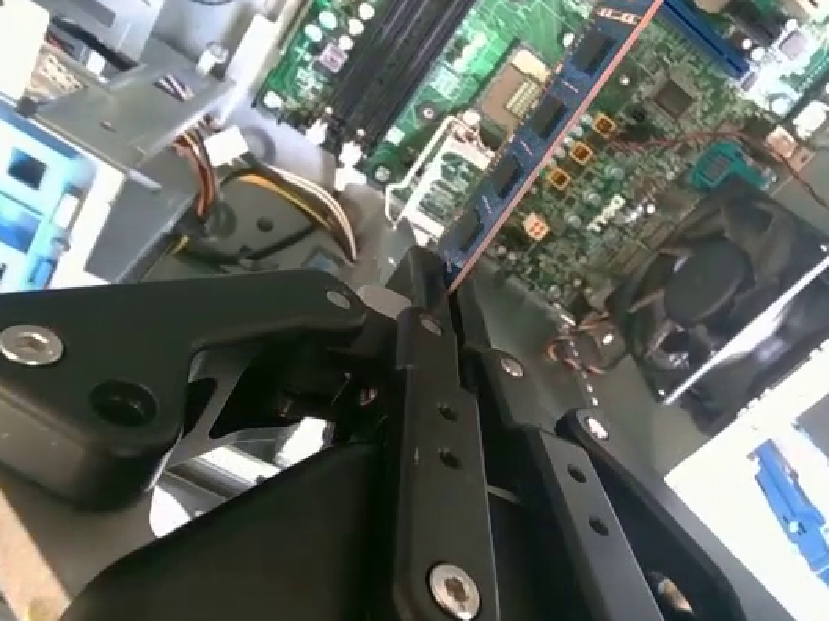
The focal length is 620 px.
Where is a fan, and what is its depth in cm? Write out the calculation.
Location: (746, 287)
Edge pixels: (648, 384), (814, 230)
Span in the image = sqrt((814 - 648)^2 + (384 - 230)^2) = 226 px
True span: about 9.0 cm
Distance from the camera = focal length * true span / span in the image = 620 * 9.0 / 226 = 24.7 cm
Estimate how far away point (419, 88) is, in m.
0.331
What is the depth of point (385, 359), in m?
0.108
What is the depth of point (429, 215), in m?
0.349
